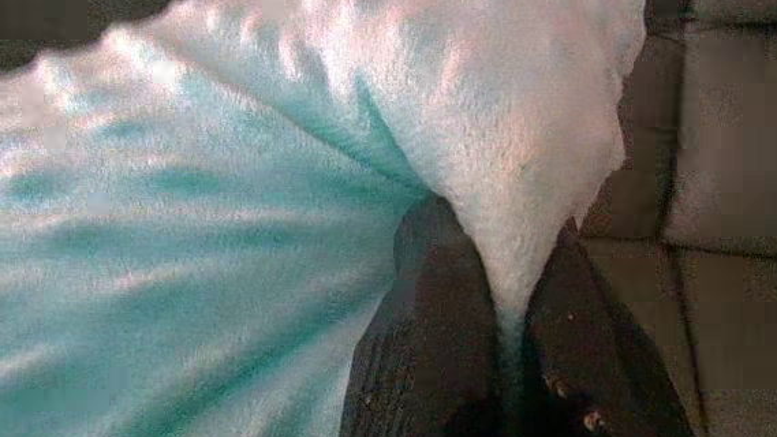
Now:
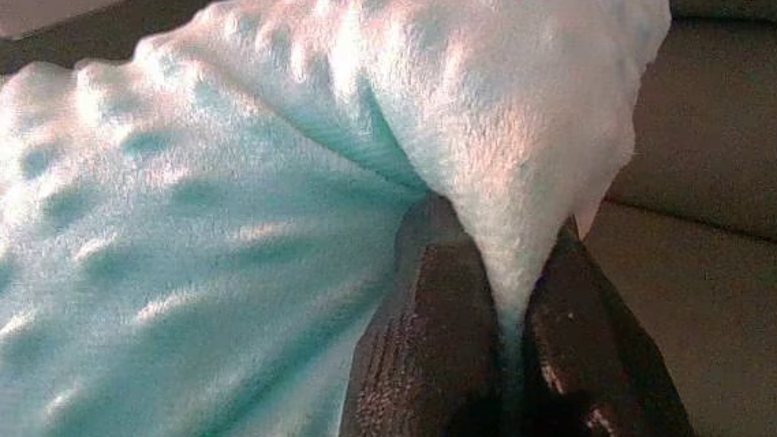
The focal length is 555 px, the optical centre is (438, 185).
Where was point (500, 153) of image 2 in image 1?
moved
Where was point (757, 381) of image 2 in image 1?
hidden
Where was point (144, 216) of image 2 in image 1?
moved
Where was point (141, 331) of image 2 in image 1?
moved
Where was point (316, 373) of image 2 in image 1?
moved
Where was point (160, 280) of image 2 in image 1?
moved
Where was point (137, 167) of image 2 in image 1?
moved
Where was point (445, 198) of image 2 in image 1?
moved
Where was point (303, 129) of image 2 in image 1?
moved
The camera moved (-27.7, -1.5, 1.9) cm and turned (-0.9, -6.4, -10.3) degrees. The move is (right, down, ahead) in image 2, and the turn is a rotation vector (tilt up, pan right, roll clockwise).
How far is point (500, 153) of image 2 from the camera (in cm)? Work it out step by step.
Match in image 1: it moved, so can't triangulate
Depth by eye ≈ 7.7 cm
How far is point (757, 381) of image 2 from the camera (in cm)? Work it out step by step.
Match in image 1: hidden, so can't triangulate
Depth by eye ≈ 51.3 cm
